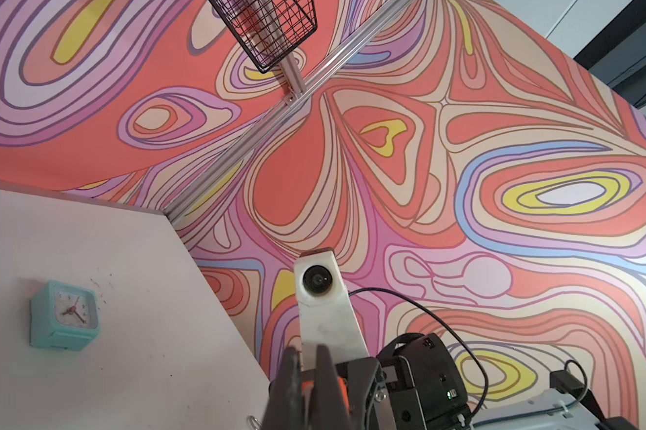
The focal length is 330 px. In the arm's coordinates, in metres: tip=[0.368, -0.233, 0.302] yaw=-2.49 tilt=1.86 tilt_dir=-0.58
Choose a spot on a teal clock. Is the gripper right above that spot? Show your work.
Teal clock: at (65, 322)
Where the gripper would land: below the image
Offset right in the image ≈ -0.093 m
Offset up in the image ≈ 0.264 m
Image right, in the arm's axes = (cos(yaw), sin(yaw)) = (cos(-2.49), sin(-2.49)) = (-0.795, -0.606)
Image up, in the arm's axes = (-sin(yaw), cos(yaw)) = (0.606, -0.795)
Move = offset right · image right + offset up · image up = -0.093 · (-0.795, -0.606) + 0.264 · (0.606, -0.795) = (0.234, -0.154) m
New position = tip + move = (0.368, -0.233) + (0.234, -0.154) = (0.602, -0.387) m
Length of the move = √(0.234² + (-0.154)²) = 0.280 m
Lined up (within 0.02 m)? 0.280 ≥ 0.02, so no
